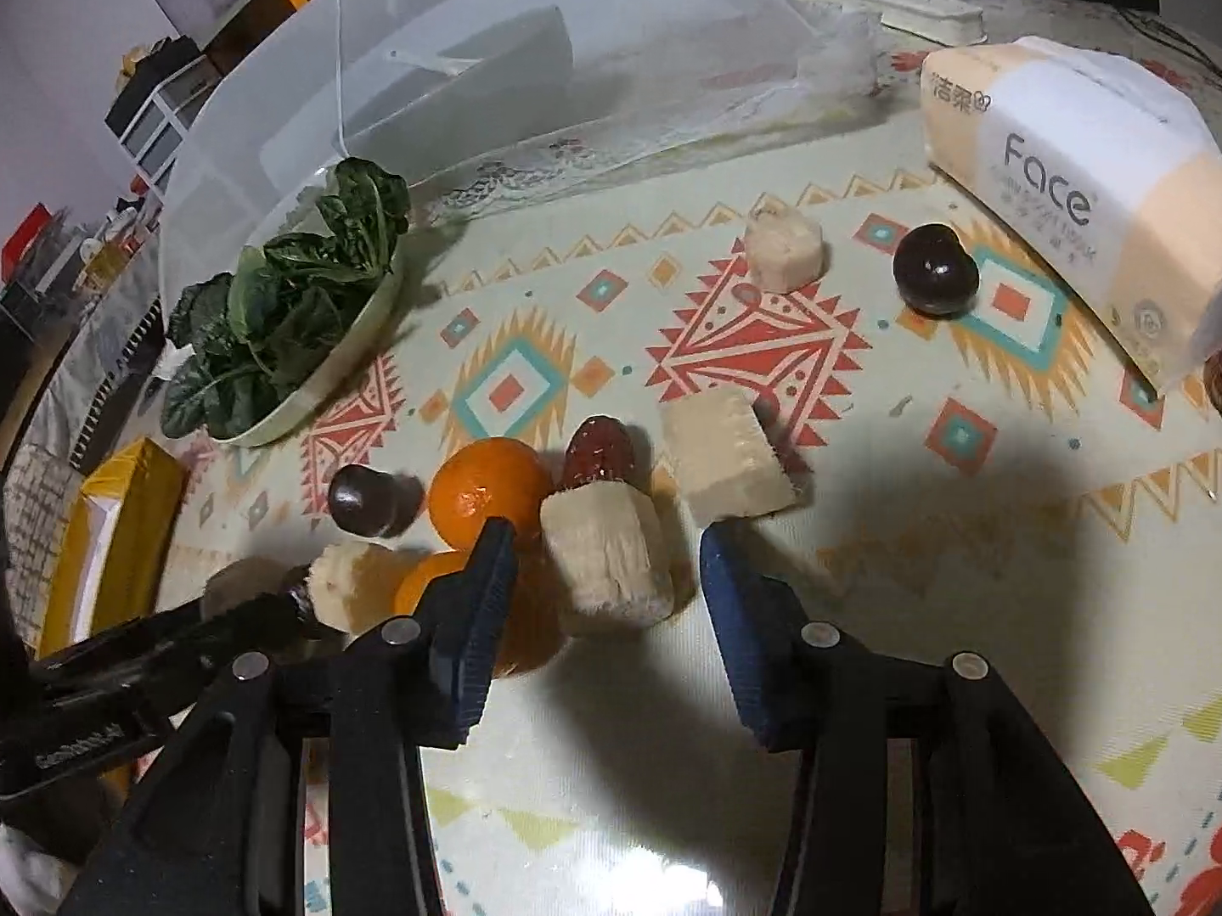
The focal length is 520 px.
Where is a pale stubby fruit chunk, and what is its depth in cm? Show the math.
Position in the image: (723, 465)
Edges: (674, 476), (767, 438)
Span in the image = sqrt((767 - 674)^2 + (476 - 438)^2) = 100 px
Actual span: about 2.4 cm
Depth = focal length * actual span / span in the image = 520 * 2.4 / 100 = 12.5 cm
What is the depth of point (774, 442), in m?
0.141
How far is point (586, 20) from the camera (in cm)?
22.3
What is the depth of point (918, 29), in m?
0.249
